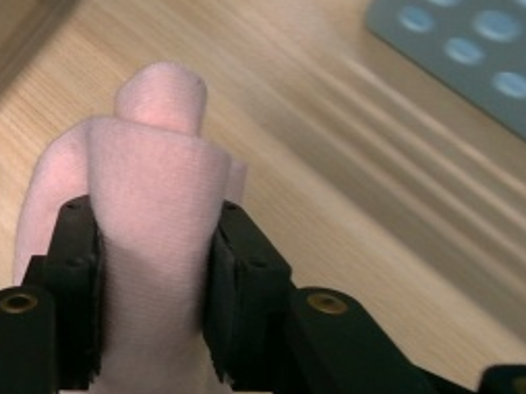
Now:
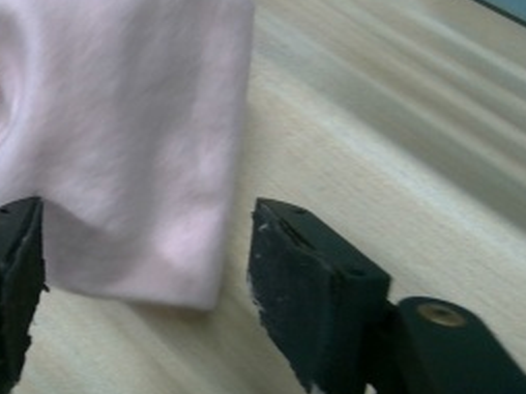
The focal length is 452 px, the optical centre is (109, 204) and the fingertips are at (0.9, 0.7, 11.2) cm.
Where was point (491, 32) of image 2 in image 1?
[407, 79]
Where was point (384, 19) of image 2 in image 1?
[321, 63]
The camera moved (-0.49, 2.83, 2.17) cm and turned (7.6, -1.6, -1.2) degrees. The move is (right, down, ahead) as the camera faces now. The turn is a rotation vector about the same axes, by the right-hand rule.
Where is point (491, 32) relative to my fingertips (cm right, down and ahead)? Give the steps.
Match in image 1: (407, 79)
Lens distortion: small
Corrected for the turn = (407, 79) rotated by (-7.6, 1.6, 1.2) degrees = (419, 146)
Parallax in y = 146 - 32 = 114 px
Pixels from centre = 146 - 204 = -58 px
Depth = (focal length * move down - pixels from centre * move ahead) / parallax = (452 * 2.83 - (-58) * 2.17) / 114 = (1279.16 - (-125.86)) / 114 = 1405.02 / 114 = 12.3 cm
Right of the camera = (x - centre x) * depth / focal length = (491 - 109) * 12.3 / 452 = 10.4 cm
Down from the camera = (y - centre y) * depth / focal length = (32 - 204) * 12.3 / 452 = -4.7 cm
From the fingertips = (right, down, depth) - fingertips = (10.4, -4.7, 12.3) - (0.9, 0.7, 11.2) = (9.5, -5.4, 1.1) cm
Would the fingertips close on that exact spot? no
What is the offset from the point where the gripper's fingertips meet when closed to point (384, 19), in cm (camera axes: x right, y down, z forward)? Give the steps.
Match in image 1: (321, 63)
Lens distortion: small
Corrected for the turn = (321, 63) rotated by (-7.6, 1.6, 1.2) degrees = (332, 130)
Parallax in y = 130 - 19 = 111 px
Pixels from centre = 130 - 204 = -74 px
Depth = (focal length * move down - pixels from centre * move ahead) / parallax = (452 * 2.83 - (-74) * 2.17) / 111 = (1279.16 - (-160.58)) / 111 = 1439.74 / 111 = 13.0 cm
Right of the camera = (x - centre x) * depth / focal length = (384 - 109) * 13.0 / 452 = 7.9 cm
Down from the camera = (y - centre y) * depth / focal length = (19 - 204) * 13.0 / 452 = -5.3 cm
From the fingertips = (right, down, depth) - fingertips = (7.9, -5.3, 13.0) - (0.9, 0.7, 11.2) = (7.0, -6.0, 1.8) cm
Would the fingertips close on that exact spot? no
